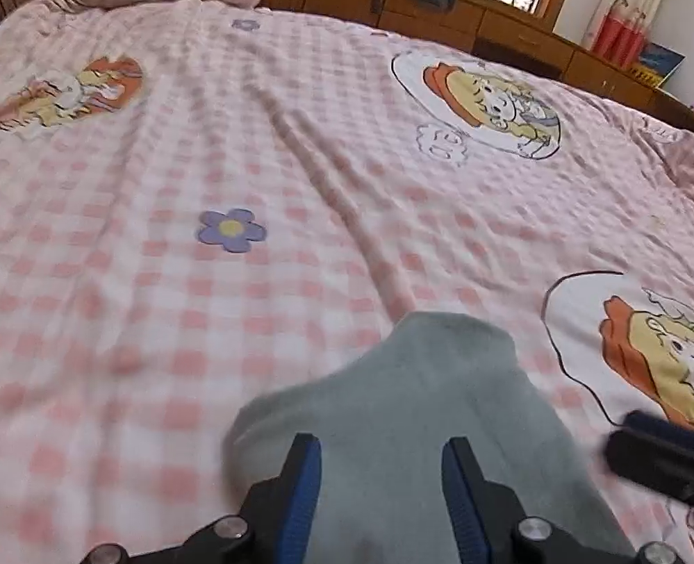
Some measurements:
Pixel column 263, row 106 is how far from the camera (mm)? Just the number. Answer: 517
Pixel column 138, row 519 is how far from the camera (mm)? Just the number. Answer: 144
Pixel column 301, row 144 is how far from the camera (mm)? Just the number. Answer: 450
Pixel column 673, row 135 is how far from the camera (mm)? Just the number. Answer: 795
Pixel column 211, row 241 is how far from the camera (mm)? Just the number. Answer: 300
Pixel column 609, row 541 is how far from the camera (mm)? Just the number. Answer: 147
